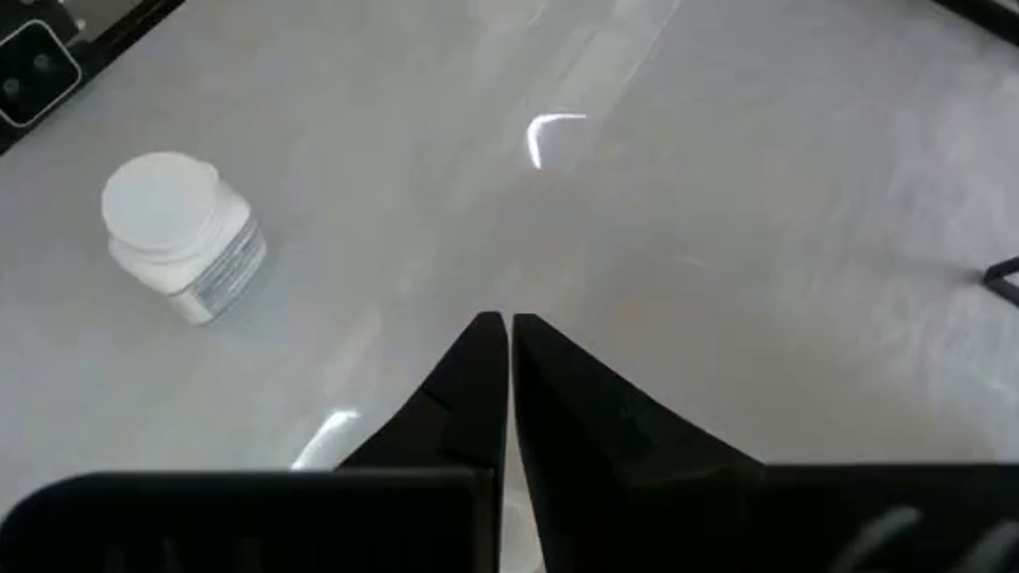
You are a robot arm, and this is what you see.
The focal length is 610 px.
Prompt: Laying a cloth over one half of the frame, left or right, which half leaves the white bottle @ (187, 237) covered?
Response: left

Prompt: After a pan to centre the white cap @ (161, 189) that goes twice as far as needed, on which side of centre does the white cap @ (161, 189) end up, right or left?
Response: right

Prompt: Suppose the picture is rotated 270 degrees clockwise. Is the white bottle @ (187, 237) then in the bottom or top half?
Response: bottom

